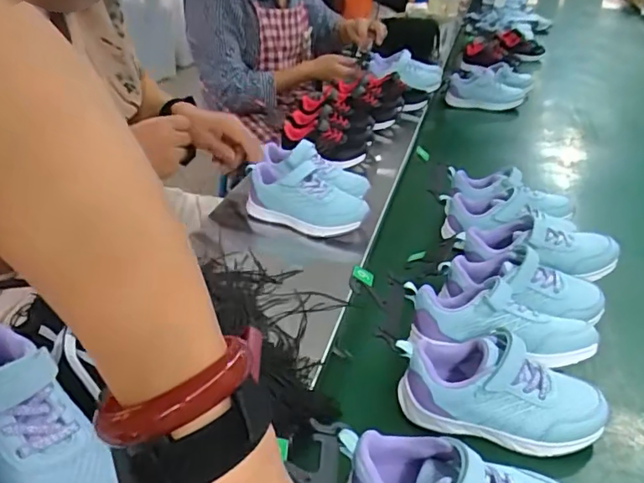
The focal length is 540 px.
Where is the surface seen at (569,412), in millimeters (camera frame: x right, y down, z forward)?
(213, 147, 466)

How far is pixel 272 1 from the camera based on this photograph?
3.816ft

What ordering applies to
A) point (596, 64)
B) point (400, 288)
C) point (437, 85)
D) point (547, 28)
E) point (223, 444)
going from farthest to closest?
point (547, 28)
point (596, 64)
point (437, 85)
point (400, 288)
point (223, 444)

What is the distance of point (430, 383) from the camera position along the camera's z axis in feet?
1.569

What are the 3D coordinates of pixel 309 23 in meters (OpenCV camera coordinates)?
(-0.029, -0.523, 1.305)

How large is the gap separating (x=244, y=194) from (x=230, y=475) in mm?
641

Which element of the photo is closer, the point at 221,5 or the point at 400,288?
the point at 400,288

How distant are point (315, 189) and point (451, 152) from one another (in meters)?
0.592

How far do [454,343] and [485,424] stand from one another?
81 mm

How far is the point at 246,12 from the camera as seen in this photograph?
3.704 feet

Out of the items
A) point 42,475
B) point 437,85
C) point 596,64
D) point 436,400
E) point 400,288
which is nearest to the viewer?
point 42,475

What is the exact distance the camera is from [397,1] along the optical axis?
2.219 meters

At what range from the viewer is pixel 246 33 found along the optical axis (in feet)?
3.819

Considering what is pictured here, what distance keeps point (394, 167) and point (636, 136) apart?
708 millimetres

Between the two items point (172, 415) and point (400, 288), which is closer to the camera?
point (172, 415)

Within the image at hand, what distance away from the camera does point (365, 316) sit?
0.621 metres

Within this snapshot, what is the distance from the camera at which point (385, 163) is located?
0.961 m

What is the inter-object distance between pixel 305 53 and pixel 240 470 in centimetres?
122.5

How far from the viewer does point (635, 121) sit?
1346 mm

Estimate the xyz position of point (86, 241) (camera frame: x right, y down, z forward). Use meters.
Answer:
(-0.083, 0.000, 0.191)

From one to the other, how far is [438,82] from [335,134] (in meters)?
0.476

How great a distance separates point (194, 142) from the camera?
0.762 m
